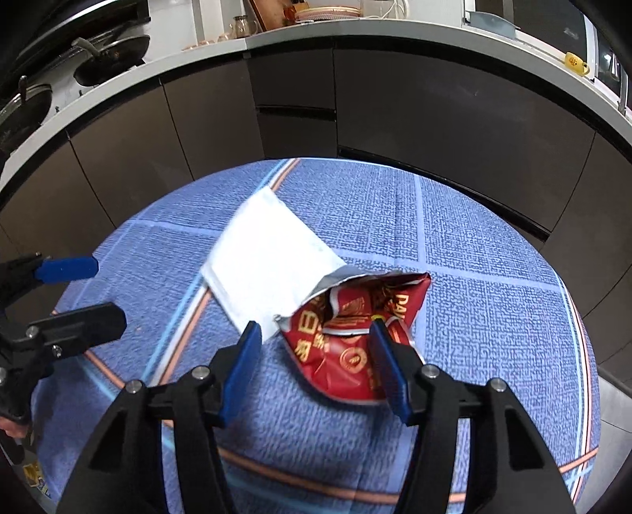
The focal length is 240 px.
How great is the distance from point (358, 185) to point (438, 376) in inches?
8.07

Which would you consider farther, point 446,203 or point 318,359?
point 446,203

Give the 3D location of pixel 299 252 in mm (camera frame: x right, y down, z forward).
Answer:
(-11, -7, 160)

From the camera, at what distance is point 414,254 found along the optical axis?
0.571 feet

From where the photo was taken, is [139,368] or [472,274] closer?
[139,368]

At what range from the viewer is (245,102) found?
70.6 centimetres

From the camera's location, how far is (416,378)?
71 mm

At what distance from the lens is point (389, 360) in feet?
0.276

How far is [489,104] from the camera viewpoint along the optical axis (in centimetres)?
33.3

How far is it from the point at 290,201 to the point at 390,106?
47.1 cm

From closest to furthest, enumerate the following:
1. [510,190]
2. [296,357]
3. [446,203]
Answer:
1. [296,357]
2. [446,203]
3. [510,190]

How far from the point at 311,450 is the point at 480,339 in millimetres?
121

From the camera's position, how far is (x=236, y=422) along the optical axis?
107 millimetres

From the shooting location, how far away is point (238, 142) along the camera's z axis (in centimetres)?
77.5

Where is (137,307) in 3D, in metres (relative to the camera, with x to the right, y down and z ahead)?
(-0.147, 0.036, 0.158)

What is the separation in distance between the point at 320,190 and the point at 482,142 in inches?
17.95

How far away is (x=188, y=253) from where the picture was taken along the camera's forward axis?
19.2 cm

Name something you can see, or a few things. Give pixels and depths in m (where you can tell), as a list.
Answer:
- tabletop (474, 237): 0.181 m
- pale kitchen counter (355, 29)
- red snack wrapper (355, 336): 0.119 m
- yellow mug (574, 63)
- white paper napkin (268, 260): 0.154 m
